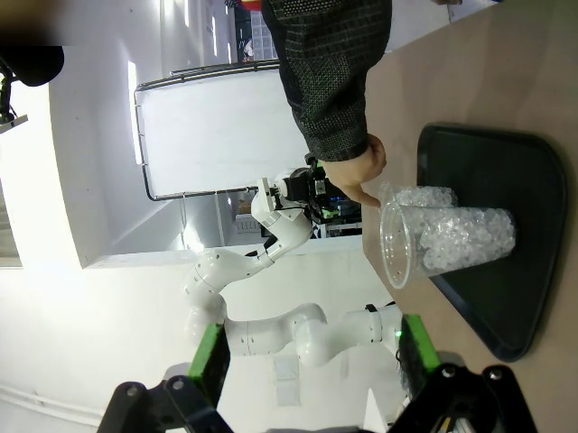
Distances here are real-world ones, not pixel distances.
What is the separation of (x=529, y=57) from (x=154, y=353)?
2.408m

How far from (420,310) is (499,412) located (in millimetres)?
595

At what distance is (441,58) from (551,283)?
357mm

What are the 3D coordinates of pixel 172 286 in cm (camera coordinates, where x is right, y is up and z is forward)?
(-74.1, -37.8, 192.8)

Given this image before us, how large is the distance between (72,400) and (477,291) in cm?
314.6

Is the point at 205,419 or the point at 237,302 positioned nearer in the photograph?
the point at 205,419

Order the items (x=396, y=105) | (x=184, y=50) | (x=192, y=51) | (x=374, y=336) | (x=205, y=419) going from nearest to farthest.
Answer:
(x=205, y=419) → (x=396, y=105) → (x=374, y=336) → (x=184, y=50) → (x=192, y=51)

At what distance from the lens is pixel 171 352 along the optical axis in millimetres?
2031

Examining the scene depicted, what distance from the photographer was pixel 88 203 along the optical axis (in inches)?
82.31

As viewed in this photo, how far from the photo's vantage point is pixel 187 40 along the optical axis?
439.1 centimetres

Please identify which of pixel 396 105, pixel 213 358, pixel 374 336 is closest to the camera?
pixel 213 358

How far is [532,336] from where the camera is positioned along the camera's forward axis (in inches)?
10.34

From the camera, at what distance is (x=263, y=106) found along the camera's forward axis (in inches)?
88.31

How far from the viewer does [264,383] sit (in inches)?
89.07

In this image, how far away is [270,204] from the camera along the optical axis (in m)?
0.709

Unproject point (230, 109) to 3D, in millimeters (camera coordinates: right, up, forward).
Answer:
(-431, 864, 2249)

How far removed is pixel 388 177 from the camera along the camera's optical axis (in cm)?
73.1

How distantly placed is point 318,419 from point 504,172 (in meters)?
2.669

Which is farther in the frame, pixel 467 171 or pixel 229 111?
pixel 229 111

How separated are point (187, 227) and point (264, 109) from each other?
2.739 metres

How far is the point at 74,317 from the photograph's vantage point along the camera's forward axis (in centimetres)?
194.3

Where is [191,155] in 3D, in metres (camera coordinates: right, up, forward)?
(-0.734, 0.537, 2.322)

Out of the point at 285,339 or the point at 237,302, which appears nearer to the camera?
the point at 285,339
